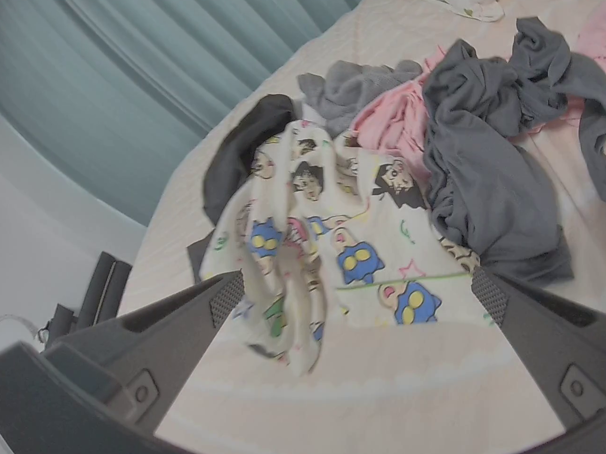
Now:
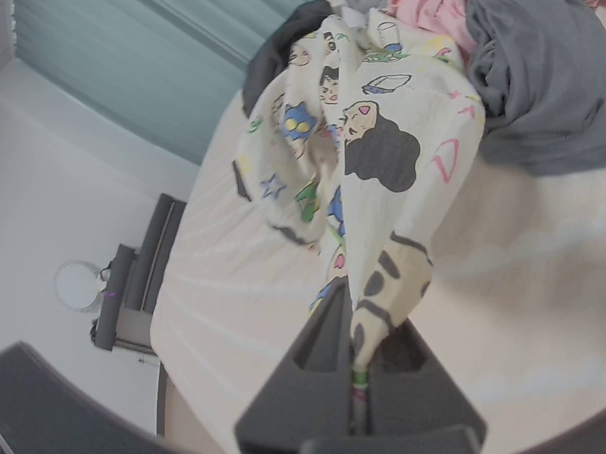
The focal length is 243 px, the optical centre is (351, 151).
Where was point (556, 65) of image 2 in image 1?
[502, 223]
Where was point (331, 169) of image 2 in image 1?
[297, 284]
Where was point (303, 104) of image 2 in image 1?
[270, 220]
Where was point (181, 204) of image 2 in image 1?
[124, 266]
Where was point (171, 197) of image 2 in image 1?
[112, 257]
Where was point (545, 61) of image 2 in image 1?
[493, 219]
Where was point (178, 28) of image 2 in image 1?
[135, 81]
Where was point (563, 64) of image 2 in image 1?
[508, 223]
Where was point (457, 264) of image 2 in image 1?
[419, 377]
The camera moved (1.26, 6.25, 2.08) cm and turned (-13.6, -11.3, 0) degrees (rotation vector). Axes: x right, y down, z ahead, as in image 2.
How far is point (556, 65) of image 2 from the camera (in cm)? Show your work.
In image 1: (502, 223)
Lens distortion: too large to triangulate
Depth by eye ≈ 10.5 cm
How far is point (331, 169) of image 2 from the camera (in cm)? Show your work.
In image 1: (297, 284)
Lens distortion: too large to triangulate
Depth by eye ≈ 25.2 cm
